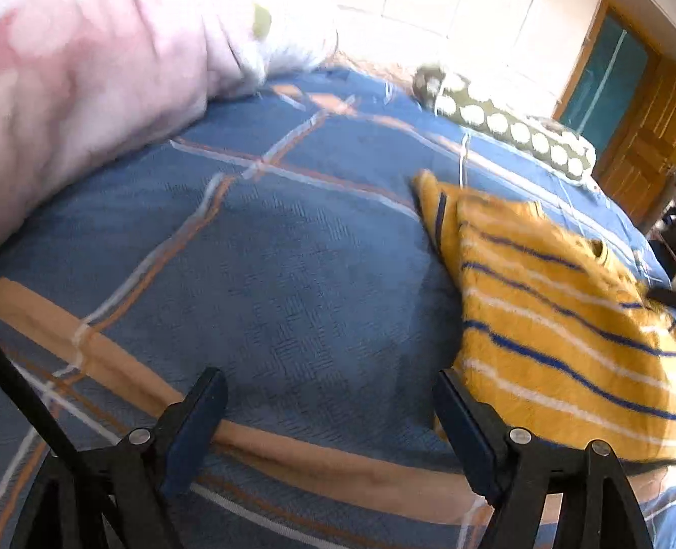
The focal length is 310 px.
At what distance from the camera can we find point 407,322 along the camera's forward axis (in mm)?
151

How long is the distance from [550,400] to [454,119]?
0.495 metres

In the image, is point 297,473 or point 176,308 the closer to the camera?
point 297,473

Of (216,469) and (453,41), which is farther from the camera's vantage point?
(453,41)

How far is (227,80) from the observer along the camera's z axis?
10.25 inches

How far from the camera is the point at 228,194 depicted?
0.612ft

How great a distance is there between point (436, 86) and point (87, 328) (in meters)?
0.566

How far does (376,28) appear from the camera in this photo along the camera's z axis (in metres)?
1.494

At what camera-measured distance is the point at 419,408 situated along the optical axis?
0.119m

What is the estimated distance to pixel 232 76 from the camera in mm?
254

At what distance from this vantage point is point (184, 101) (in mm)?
216

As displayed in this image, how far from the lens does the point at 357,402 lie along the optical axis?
0.116m

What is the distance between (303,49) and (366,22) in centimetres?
167.1

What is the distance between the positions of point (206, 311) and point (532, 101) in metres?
2.342

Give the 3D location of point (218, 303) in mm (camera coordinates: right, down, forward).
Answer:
(-53, 12, 132)

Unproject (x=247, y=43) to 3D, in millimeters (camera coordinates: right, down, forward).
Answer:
(-80, -211, 216)

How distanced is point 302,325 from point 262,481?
0.226 ft

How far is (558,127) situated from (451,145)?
36.8 cm

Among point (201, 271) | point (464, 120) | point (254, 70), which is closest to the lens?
point (201, 271)

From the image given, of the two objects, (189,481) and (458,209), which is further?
(458,209)

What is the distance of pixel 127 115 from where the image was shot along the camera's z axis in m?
0.160

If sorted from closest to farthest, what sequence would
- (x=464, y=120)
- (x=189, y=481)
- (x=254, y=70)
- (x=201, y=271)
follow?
(x=189, y=481) → (x=201, y=271) → (x=254, y=70) → (x=464, y=120)

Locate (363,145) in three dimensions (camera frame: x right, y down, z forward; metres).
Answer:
(0.025, -0.129, 0.290)
